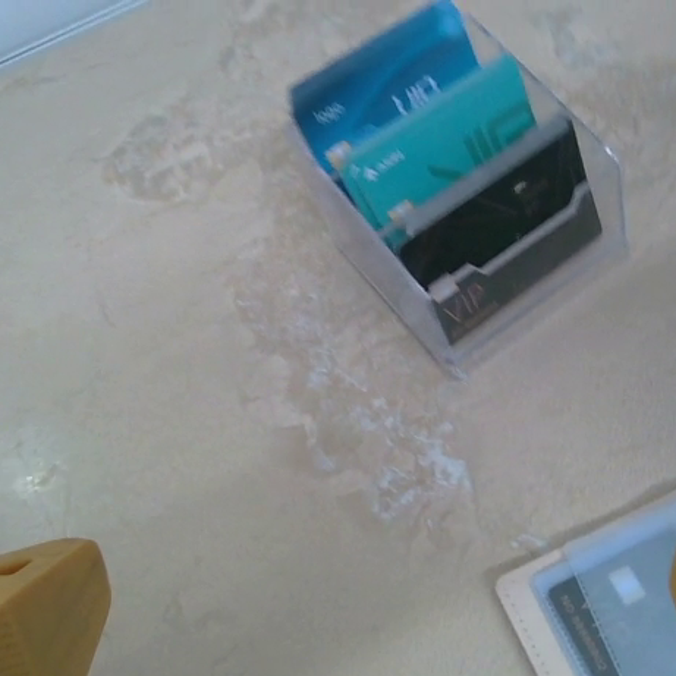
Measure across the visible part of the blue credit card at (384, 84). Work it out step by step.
Real span ~ 8.6 cm
Edges: (303, 136), (466, 34)
Span in pixels = sqrt((466 - 303)**2 + (136 - 34)**2) = 192 px
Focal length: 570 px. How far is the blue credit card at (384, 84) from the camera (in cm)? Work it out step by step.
Depth = focal length * real span / span in pixels = 570 * 8.6 / 192 = 25.5 cm
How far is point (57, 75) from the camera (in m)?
0.392
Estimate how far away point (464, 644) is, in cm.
20.8
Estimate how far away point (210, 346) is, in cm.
27.9
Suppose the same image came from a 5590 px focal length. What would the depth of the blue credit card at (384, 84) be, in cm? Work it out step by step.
Depth = focal length * real span / span in pixels = 5590 * 8.6 / 192 = 250.4 cm
